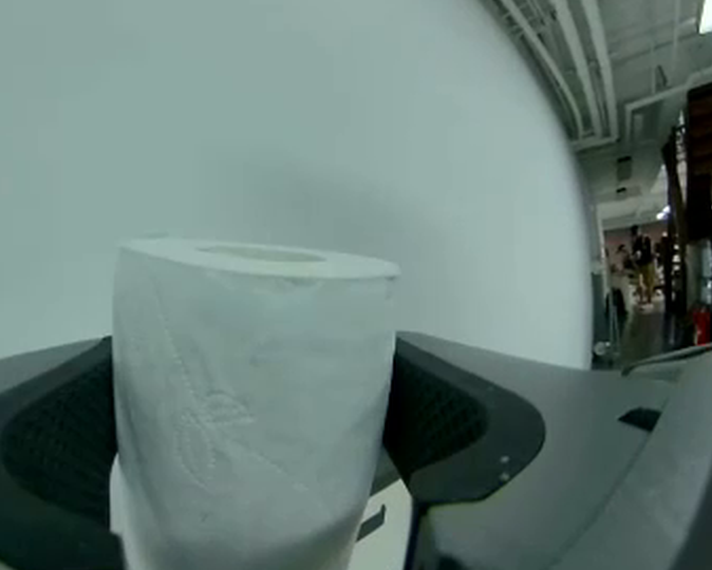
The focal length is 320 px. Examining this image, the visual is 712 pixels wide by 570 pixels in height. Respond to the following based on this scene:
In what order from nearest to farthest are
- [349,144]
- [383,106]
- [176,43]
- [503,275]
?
[176,43] < [349,144] < [383,106] < [503,275]

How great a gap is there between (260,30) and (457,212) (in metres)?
0.49

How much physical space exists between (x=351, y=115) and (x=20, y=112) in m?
0.39

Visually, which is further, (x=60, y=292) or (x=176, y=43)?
(x=176, y=43)

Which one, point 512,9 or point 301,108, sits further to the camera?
point 512,9

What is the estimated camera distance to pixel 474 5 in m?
1.05

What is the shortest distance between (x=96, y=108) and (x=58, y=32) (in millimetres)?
81

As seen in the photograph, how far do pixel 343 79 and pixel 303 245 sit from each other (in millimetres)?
251

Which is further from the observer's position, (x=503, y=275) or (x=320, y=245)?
(x=503, y=275)

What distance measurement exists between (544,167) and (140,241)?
1706 millimetres

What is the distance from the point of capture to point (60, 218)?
0.16 m

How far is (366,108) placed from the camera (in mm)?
425

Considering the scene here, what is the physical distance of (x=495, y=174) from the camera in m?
0.85

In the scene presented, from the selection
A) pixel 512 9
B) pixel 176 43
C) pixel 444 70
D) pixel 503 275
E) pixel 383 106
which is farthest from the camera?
pixel 512 9

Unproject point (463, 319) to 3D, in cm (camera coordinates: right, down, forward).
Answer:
(20.5, 7.0, 64.9)

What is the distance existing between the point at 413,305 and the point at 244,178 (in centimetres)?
32.3

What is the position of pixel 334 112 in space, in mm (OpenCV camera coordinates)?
(-18, -218, 373)

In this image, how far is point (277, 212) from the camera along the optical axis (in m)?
0.31

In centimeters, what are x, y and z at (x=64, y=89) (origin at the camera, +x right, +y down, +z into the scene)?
(-21.7, -14.0, 14.2)

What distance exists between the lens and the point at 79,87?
0.15 meters

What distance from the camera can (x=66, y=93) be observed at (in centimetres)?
14.4

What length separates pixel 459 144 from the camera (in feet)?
2.21

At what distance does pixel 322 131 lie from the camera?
35.6 centimetres
